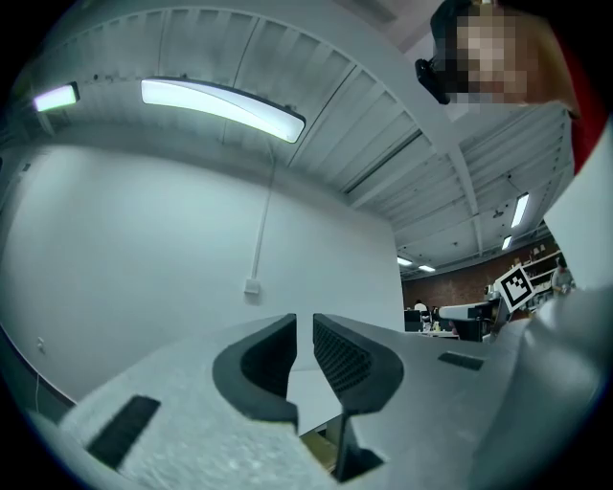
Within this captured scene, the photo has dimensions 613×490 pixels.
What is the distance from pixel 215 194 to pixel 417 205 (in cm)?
256.2

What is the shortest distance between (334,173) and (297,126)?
33.85 inches

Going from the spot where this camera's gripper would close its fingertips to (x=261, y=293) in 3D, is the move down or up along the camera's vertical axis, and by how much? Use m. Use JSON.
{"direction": "down", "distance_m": 0.293}

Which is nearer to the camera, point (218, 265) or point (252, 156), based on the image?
point (218, 265)

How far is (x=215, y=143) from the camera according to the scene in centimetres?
112.4

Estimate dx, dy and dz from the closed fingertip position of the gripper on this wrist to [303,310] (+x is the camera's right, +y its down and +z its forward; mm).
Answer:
(-28, 461, 926)

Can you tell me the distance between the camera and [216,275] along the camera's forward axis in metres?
0.832

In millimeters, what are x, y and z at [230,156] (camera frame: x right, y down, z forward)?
(-715, -822, 1163)

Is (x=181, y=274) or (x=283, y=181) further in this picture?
(x=283, y=181)

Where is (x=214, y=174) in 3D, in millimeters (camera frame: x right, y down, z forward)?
(-767, -573, 1028)

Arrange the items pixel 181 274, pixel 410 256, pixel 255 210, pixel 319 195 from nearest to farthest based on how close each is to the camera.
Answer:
pixel 181 274 < pixel 255 210 < pixel 319 195 < pixel 410 256

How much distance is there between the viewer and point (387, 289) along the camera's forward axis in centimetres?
163.4

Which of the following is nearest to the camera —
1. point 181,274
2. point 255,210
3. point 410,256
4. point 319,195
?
point 181,274

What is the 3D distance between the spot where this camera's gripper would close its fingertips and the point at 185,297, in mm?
972

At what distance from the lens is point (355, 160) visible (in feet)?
4.391

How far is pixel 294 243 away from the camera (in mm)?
1195

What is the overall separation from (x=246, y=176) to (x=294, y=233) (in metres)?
0.679

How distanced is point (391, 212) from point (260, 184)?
2.008 metres

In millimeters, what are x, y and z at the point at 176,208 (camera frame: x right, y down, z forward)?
(-912, -246, 808)

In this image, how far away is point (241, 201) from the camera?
1.083m

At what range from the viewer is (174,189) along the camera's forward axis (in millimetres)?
832

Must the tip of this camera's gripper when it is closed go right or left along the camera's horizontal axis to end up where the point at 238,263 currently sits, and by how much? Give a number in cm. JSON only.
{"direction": "left", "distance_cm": 46.1}

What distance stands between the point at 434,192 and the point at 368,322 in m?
1.926

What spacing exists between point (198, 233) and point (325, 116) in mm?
1321

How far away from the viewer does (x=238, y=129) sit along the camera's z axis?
3.483ft

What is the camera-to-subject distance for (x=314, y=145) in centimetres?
123.4

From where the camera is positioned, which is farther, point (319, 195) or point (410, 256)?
point (410, 256)
